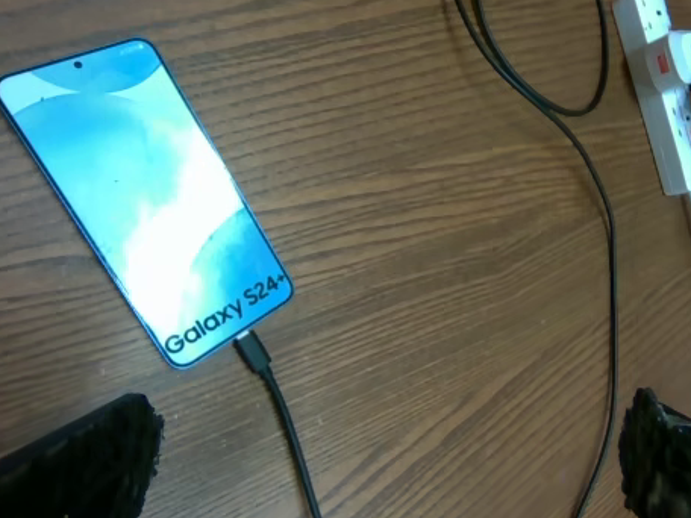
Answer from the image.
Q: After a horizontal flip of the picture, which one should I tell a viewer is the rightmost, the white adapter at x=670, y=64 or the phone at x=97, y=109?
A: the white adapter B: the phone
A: B
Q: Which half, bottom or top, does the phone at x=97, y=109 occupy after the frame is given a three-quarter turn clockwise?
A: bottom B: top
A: A
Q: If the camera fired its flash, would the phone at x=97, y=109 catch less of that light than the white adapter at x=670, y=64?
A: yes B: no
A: B
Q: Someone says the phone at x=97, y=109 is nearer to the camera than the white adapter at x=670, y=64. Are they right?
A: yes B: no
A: A
